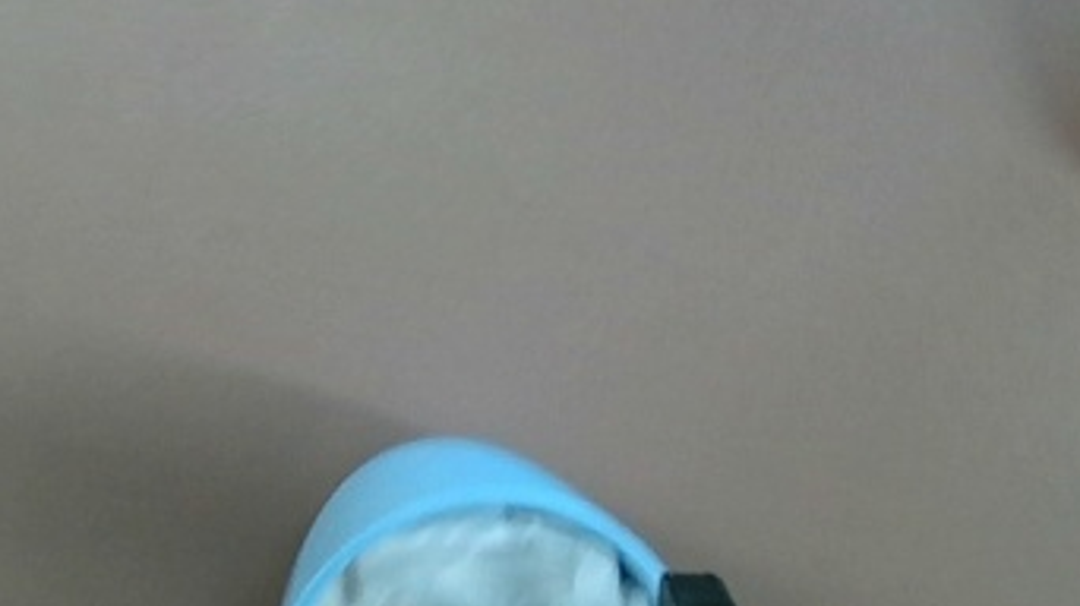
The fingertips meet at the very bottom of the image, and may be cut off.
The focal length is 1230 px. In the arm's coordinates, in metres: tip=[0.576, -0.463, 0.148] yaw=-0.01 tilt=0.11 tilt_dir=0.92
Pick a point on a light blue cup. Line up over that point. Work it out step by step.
Light blue cup: at (434, 478)
Going straight down, the gripper lands at: (299, 377)
Offset right in the image ≈ 0.027 m
Offset up in the image ≈ -0.009 m
Image right, in the arm's axes = (cos(yaw), sin(yaw)) = (cos(-0.01), sin(-0.01)) = (1.000, -0.010)
Image up, in the arm's axes = (-sin(yaw), cos(yaw)) = (0.010, 1.000)
Move = offset right × image right + offset up × image up = 0.027 × (1.000, -0.010) + (-0.009) × (0.010, 1.000) = (0.027, -0.009) m
New position = tip + move = (0.576, -0.463) + (0.027, -0.009) = (0.603, -0.472) m
Length of the move = √(0.027² + (-0.009)²) = 0.028 m
Lined up already (within 0.02 m)? 0.028 ≥ 0.02, so no
